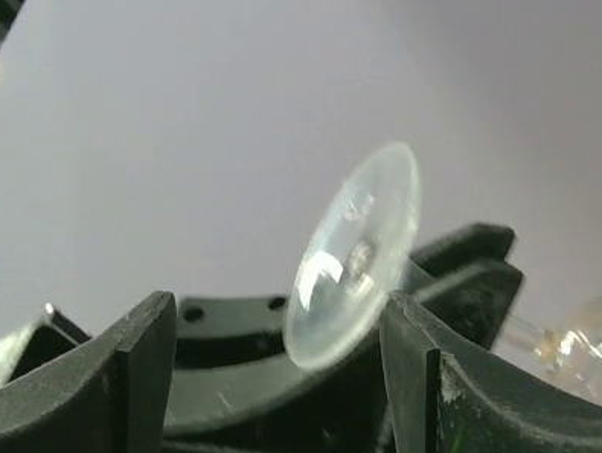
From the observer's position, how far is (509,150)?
29.39 inches

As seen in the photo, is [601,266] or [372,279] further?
[601,266]

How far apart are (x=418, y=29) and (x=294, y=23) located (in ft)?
0.488

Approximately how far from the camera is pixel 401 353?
0.123 m

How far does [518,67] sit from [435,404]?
723mm

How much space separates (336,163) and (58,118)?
1.107ft

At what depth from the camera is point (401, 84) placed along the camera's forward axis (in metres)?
0.732

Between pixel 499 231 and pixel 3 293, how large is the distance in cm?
69.7

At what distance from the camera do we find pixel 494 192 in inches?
29.47

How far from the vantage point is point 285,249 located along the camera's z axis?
0.738m

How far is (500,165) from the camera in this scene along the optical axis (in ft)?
2.450

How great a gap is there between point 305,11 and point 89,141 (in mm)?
301

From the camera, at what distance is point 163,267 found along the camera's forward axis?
0.731 m

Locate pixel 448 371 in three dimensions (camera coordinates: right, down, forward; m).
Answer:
(0.023, 0.023, 0.093)

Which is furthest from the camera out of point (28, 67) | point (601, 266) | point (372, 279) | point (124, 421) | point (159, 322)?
point (601, 266)

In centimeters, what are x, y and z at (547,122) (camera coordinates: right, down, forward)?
(30.4, -12.8, 74.8)

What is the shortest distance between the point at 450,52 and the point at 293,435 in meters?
0.632

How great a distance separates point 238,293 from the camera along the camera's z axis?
0.739m

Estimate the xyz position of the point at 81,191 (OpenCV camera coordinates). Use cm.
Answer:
(-26.6, -4.2, 71.7)

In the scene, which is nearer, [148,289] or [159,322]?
[159,322]

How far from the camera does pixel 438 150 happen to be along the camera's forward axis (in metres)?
0.740

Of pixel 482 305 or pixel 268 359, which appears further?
pixel 268 359

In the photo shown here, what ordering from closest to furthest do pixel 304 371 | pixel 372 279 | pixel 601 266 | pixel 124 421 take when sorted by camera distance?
pixel 124 421 < pixel 372 279 < pixel 304 371 < pixel 601 266
